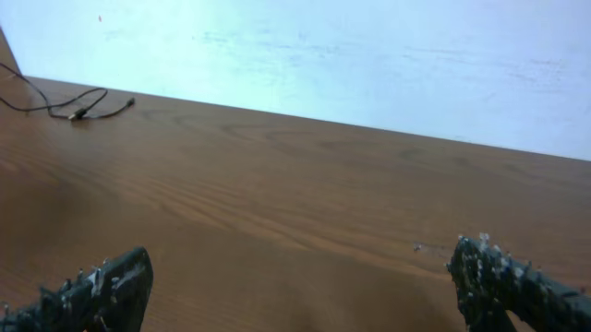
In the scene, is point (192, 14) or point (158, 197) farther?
point (192, 14)

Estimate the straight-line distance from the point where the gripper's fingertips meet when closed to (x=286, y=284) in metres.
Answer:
0.208

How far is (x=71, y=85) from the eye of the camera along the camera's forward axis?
768 millimetres

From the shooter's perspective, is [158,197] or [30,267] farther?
[158,197]

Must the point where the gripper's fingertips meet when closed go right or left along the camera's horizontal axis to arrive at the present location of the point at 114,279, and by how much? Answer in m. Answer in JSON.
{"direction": "left", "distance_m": 0.045}

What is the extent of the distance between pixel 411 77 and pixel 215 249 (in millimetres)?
436

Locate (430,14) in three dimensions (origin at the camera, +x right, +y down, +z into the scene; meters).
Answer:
(0.223, -0.243, 0.480)

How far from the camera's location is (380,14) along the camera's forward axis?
50.0cm

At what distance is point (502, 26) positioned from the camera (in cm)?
45.9

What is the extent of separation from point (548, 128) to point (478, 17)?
8.87 inches

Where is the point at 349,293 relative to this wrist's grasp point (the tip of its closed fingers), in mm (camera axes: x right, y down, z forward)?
(54, 87, 186)

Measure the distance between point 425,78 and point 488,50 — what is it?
0.331 feet

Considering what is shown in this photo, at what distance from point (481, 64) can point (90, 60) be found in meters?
0.853

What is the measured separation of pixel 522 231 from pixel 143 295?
422 mm

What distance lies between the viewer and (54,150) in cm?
48.7

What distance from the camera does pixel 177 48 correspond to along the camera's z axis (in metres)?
0.643

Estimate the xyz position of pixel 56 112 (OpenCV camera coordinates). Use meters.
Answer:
(-0.493, -0.110, 0.620)

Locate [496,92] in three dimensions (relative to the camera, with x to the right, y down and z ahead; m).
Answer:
(0.344, -0.122, 0.502)

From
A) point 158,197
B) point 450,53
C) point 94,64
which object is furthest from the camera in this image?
point 94,64

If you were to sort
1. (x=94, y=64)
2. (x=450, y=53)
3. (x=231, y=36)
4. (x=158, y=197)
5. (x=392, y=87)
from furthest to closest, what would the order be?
(x=94, y=64) > (x=231, y=36) > (x=392, y=87) > (x=450, y=53) > (x=158, y=197)

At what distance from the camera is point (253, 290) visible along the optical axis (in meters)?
0.280

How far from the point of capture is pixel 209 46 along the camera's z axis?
620mm

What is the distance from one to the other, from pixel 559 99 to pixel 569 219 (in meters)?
0.217

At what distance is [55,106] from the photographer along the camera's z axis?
644 mm

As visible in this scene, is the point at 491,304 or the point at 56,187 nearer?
the point at 491,304

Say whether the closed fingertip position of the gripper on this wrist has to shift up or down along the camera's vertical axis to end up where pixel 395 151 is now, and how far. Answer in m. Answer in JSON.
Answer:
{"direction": "up", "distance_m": 0.058}

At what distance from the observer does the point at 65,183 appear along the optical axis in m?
0.410
